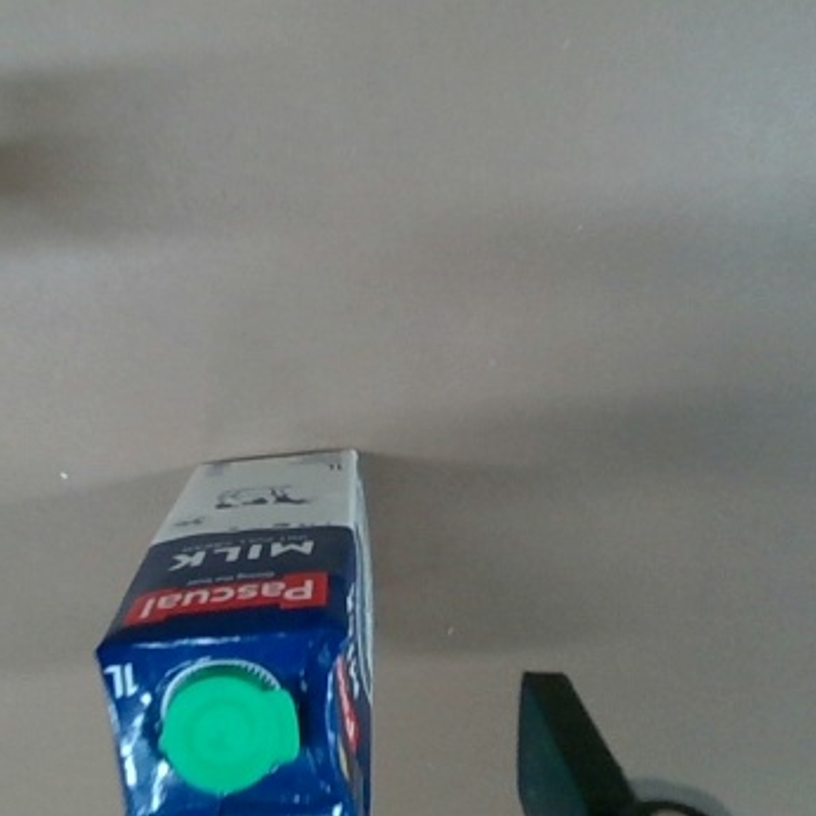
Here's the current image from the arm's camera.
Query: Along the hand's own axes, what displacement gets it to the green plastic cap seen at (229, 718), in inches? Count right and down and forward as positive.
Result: [-0.4, 1.2, 2.6]
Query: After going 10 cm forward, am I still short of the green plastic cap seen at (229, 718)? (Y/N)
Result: N.
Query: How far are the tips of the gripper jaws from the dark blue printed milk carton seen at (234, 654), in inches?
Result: 3.0
